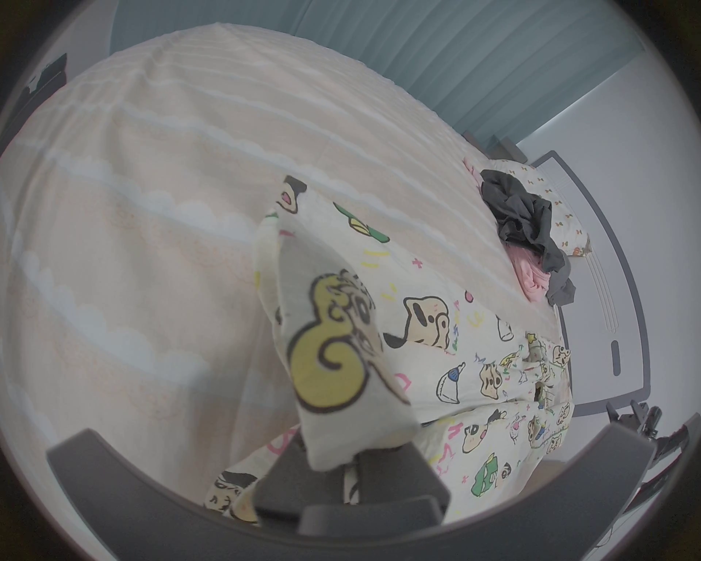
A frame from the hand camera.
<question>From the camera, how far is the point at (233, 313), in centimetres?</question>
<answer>I'd say 8.3 centimetres.</answer>
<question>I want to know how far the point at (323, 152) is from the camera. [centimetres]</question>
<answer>Approximately 15.8 centimetres.</answer>
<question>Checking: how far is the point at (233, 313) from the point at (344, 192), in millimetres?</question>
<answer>Around 123 millimetres, point to point.</answer>
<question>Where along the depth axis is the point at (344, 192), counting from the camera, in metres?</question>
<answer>Estimated at 0.150 metres.</answer>
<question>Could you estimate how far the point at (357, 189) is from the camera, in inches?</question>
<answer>I'd estimate 6.3 inches.</answer>
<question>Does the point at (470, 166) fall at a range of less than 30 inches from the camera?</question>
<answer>Yes.</answer>
